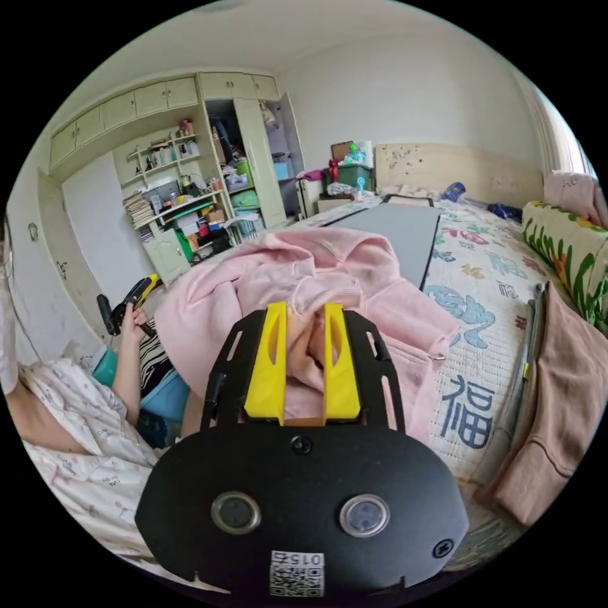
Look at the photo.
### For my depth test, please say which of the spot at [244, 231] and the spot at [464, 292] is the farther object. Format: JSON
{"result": "spot at [244, 231]"}

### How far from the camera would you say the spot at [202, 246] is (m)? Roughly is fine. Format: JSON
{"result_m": 3.0}

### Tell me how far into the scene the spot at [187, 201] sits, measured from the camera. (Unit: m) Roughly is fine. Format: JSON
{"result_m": 2.2}

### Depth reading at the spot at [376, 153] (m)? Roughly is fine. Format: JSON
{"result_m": 2.0}

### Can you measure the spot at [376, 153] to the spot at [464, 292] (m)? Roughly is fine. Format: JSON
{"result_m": 2.9}

